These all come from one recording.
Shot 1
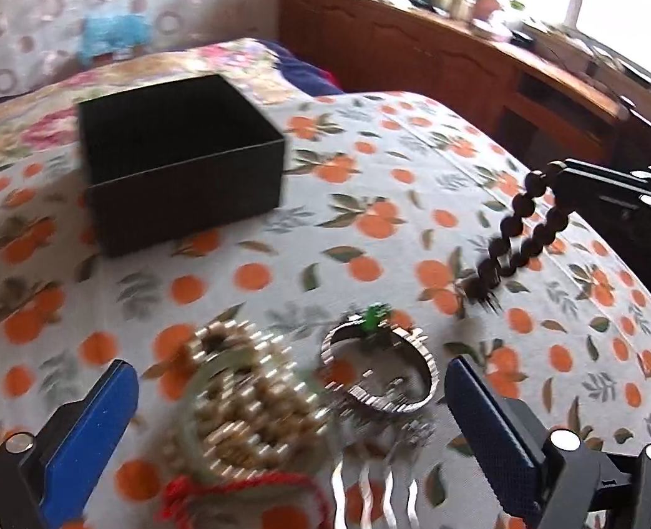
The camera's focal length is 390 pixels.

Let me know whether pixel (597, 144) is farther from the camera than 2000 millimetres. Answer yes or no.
no
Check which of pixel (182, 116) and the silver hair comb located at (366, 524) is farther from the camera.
pixel (182, 116)
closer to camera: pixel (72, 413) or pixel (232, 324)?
pixel (72, 413)
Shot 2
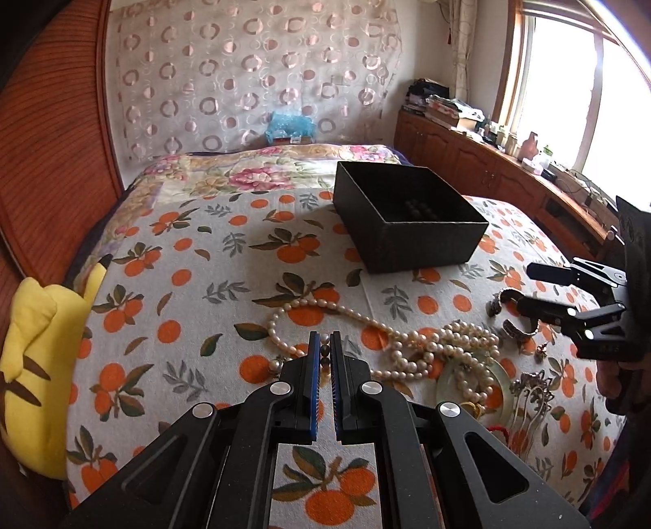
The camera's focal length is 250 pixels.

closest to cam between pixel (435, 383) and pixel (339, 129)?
pixel (435, 383)
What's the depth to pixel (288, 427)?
64 millimetres
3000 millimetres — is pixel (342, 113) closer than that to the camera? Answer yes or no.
yes
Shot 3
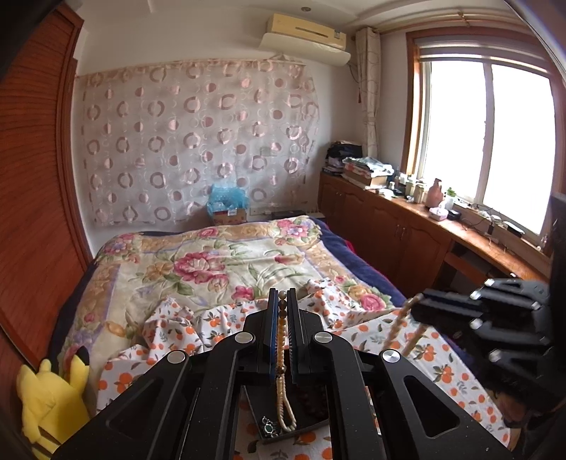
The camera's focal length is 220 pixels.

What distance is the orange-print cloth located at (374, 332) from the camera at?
390 millimetres
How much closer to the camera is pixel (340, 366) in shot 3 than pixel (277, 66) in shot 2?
1302 millimetres
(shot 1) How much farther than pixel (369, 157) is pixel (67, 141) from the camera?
438 millimetres
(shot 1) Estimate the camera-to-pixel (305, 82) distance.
1165 millimetres
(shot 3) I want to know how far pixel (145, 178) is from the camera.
1583 millimetres
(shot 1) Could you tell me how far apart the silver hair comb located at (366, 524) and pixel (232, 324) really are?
119 millimetres
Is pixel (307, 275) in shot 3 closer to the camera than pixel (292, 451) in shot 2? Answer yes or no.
no
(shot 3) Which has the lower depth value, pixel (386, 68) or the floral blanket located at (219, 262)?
the floral blanket located at (219, 262)
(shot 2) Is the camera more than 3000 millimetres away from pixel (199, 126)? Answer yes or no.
no
